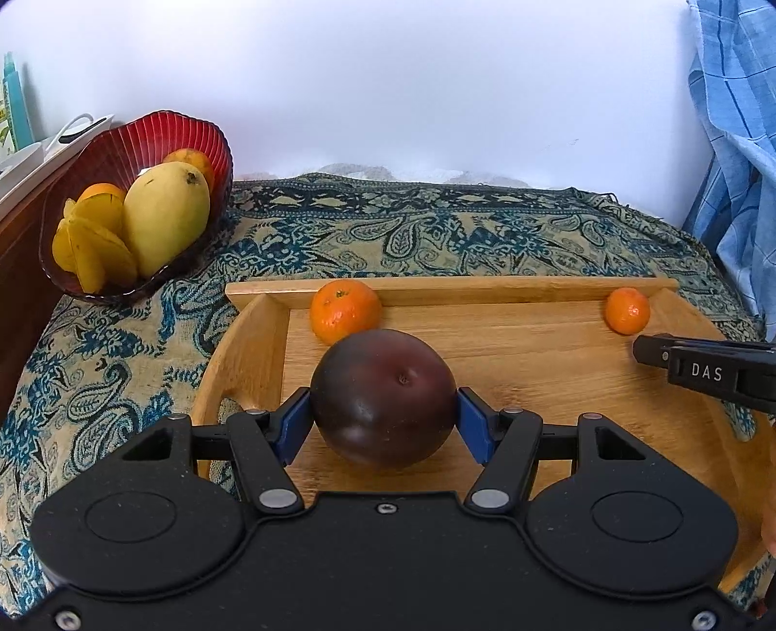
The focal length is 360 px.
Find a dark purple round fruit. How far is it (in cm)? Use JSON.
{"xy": [383, 402], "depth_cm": 12.5}
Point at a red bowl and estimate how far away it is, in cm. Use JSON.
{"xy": [117, 154], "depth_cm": 29.5}
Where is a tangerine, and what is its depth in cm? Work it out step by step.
Location: (346, 305)
Edges: (310, 321), (376, 295)
Size in the image = sqrt((376 - 310)**2 + (321 - 295)**2) = 71 px
True size ~ 4.0 cm
Distance = focal length * true size / size in the image = 360 * 4.0 / 71 = 20.3 cm
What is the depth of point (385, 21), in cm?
34.2
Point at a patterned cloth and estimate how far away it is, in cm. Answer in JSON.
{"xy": [103, 371], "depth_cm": 20.2}
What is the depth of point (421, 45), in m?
0.366
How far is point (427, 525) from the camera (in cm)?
5.4
